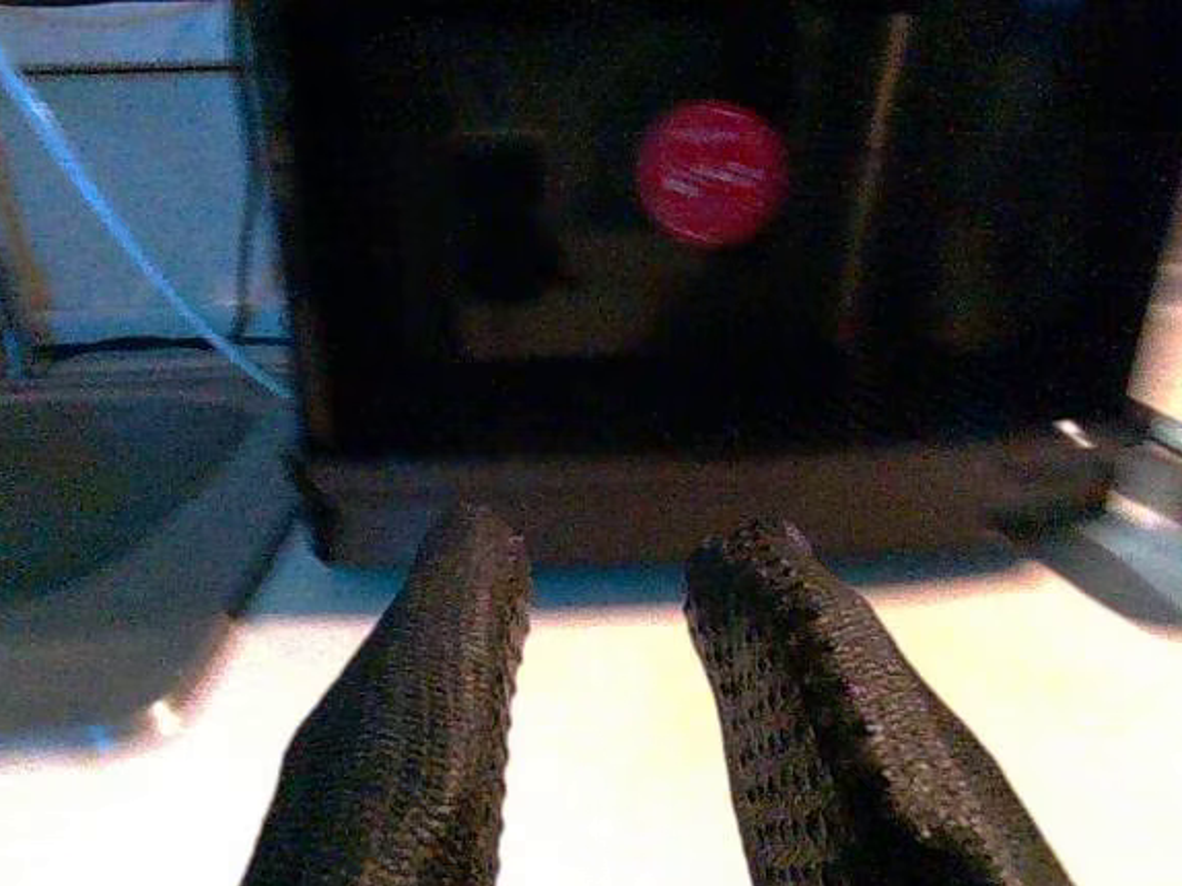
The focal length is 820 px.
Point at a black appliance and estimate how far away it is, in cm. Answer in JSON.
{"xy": [682, 227], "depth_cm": 30.8}
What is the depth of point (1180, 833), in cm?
18.2
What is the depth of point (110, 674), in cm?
23.9
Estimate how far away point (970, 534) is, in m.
0.284
